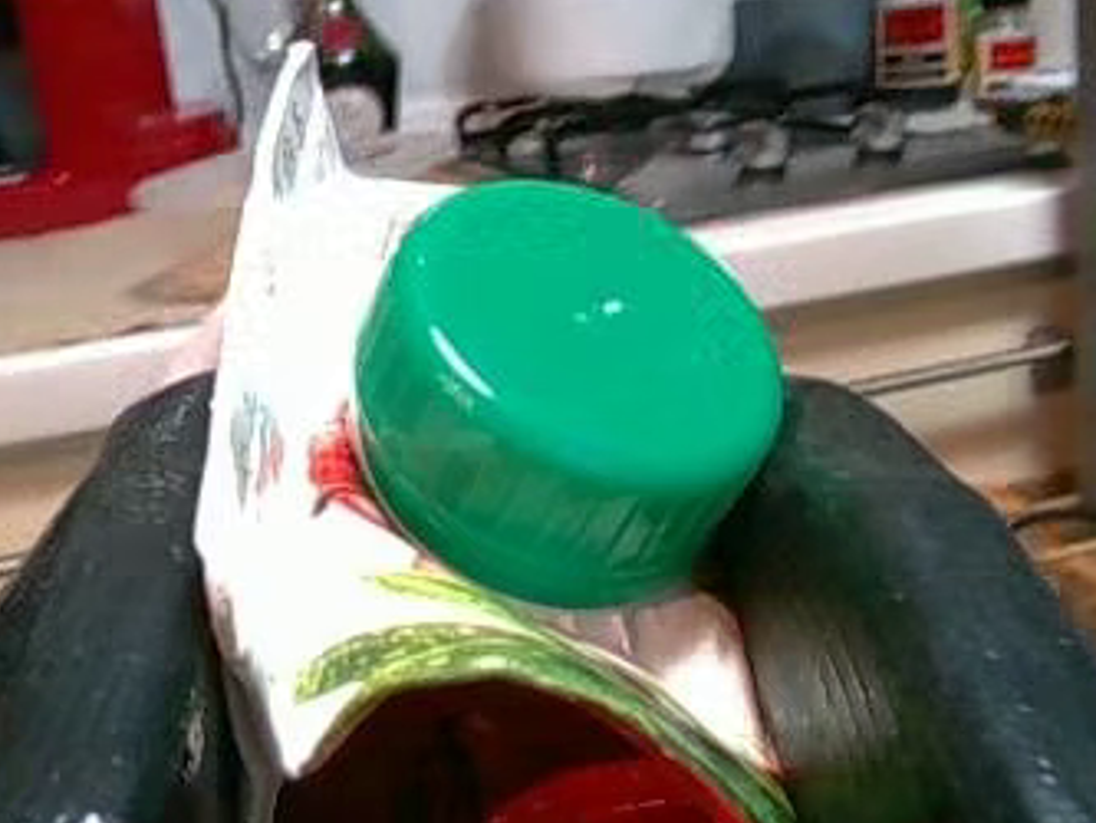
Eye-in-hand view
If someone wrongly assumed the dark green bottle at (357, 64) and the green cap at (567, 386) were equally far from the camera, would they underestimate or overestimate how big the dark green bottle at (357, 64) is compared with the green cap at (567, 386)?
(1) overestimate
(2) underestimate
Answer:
2
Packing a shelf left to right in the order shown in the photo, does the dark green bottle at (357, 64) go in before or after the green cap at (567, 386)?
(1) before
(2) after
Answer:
1
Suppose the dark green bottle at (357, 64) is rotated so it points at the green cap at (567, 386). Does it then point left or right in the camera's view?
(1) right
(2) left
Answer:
1
